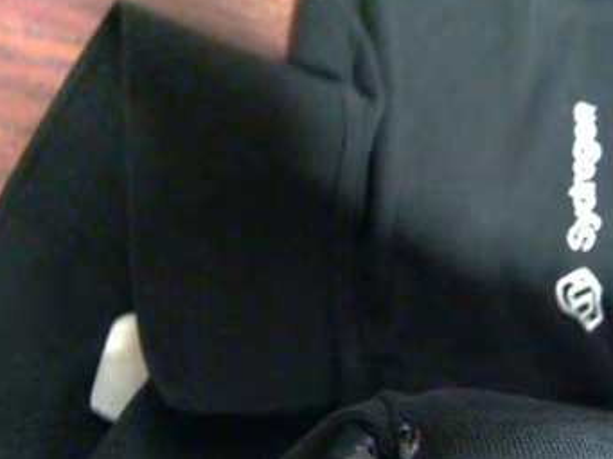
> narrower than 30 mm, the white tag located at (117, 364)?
Yep.
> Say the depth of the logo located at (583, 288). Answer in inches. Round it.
~9 in.
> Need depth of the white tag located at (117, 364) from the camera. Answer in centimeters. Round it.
~15 cm.
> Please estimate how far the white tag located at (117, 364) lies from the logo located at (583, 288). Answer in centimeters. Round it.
~16 cm.
